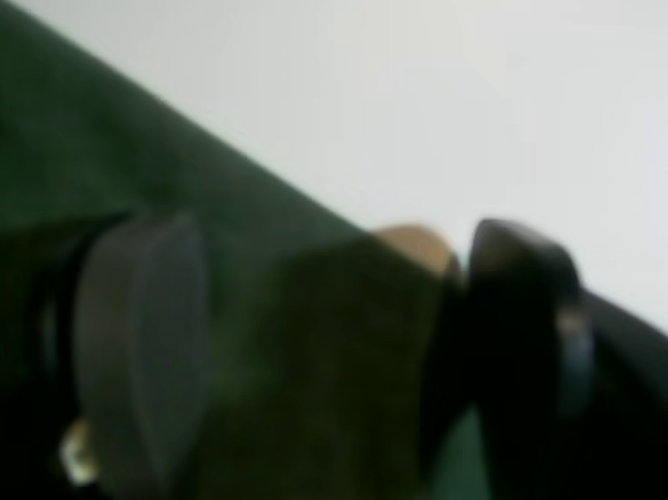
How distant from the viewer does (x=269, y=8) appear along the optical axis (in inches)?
5.49

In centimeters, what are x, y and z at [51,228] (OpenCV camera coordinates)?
(-4.7, -0.3, 12.5)

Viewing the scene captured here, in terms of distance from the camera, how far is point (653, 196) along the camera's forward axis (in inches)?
5.59

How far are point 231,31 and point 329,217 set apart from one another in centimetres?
3.8

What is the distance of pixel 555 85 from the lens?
14.1cm

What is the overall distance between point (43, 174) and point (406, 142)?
0.064 m

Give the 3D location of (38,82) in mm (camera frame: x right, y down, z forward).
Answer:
(-49, -27, 126)

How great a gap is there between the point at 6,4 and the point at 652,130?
11.8 centimetres

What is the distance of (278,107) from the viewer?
0.457 ft

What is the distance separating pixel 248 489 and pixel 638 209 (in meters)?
0.089

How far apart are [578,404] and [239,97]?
0.085 m

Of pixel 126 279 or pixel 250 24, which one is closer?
pixel 126 279

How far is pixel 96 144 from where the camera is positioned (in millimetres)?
127

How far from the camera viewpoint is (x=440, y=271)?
132mm

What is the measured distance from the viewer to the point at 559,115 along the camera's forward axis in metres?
0.141

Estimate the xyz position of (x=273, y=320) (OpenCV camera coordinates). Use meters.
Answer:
(-0.010, 0.012, 0.126)

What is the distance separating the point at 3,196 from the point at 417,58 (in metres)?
0.077

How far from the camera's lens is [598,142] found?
0.141 m

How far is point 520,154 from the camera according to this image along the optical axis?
0.141 metres

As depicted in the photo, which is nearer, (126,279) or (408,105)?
(126,279)

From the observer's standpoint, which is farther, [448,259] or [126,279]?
[448,259]
